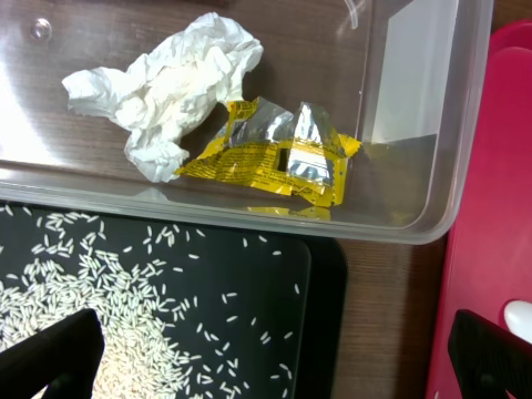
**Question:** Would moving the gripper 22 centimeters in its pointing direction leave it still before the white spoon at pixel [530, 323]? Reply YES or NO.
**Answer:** NO

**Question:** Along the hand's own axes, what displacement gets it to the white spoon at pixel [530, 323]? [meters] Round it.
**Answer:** In the gripper's frame, the offset from the fingertips to the white spoon at pixel [530, 323] is 0.19 meters to the right, 0.13 meters down and 0.13 meters forward.

